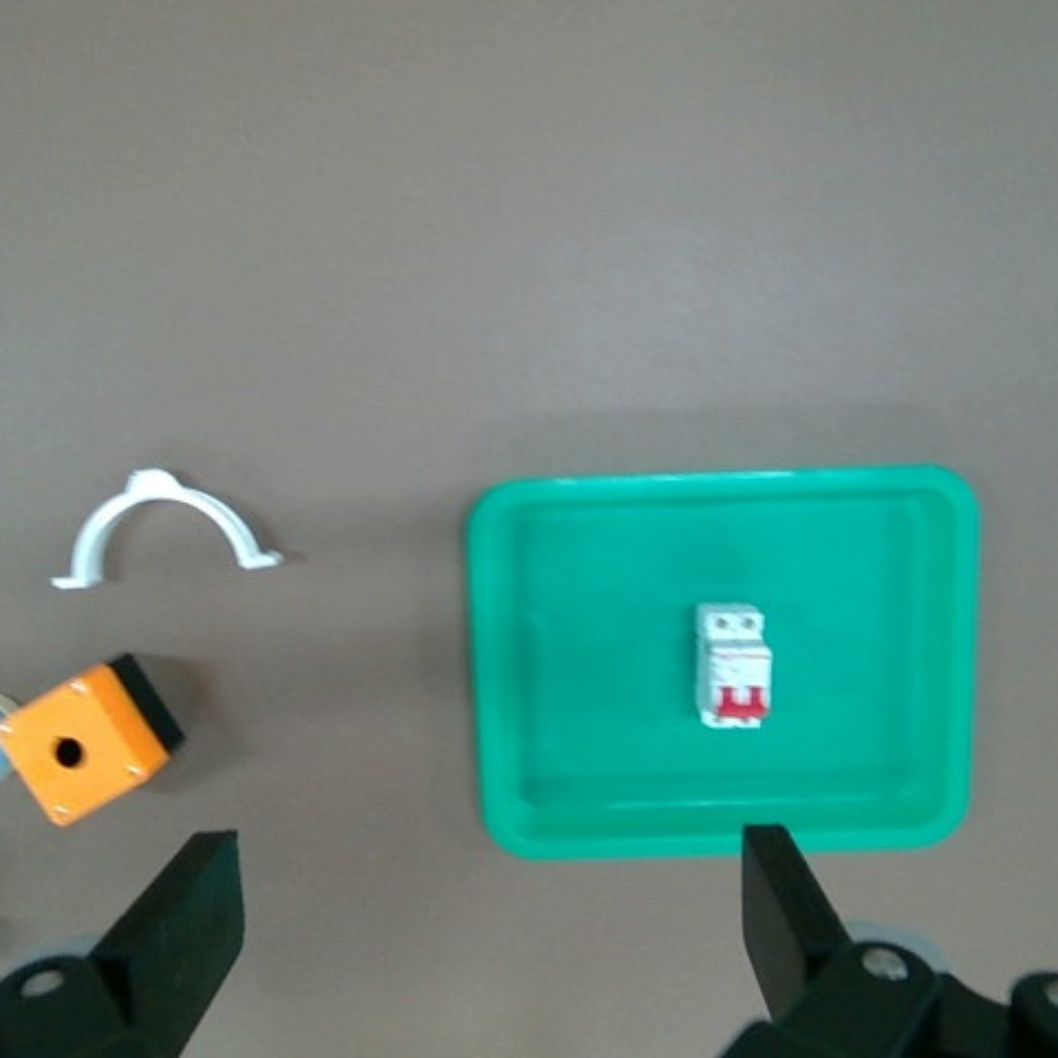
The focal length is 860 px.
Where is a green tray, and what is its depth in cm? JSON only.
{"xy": [594, 571], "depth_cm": 58.8}
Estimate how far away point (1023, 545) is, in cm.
57.9
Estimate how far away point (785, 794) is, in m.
0.61
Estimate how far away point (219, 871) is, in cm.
14.0
